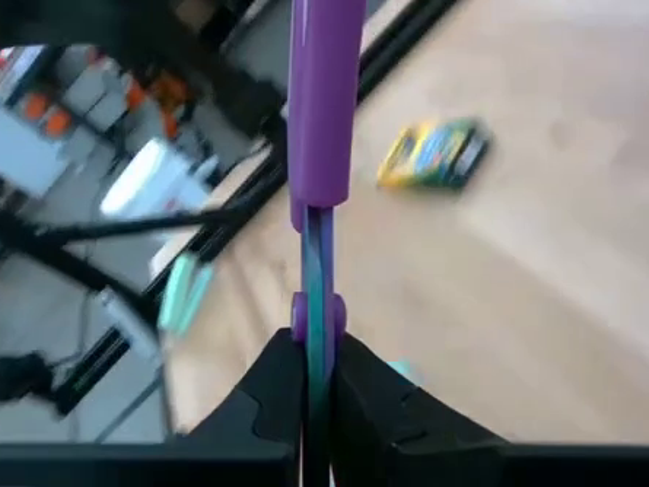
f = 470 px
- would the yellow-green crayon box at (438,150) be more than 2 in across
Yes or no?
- Yes.
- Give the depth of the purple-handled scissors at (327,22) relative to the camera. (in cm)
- 8.0 cm.
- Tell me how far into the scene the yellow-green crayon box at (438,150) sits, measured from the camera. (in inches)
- 19.1 in.
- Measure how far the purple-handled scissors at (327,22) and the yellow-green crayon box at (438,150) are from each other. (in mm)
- 448 mm.
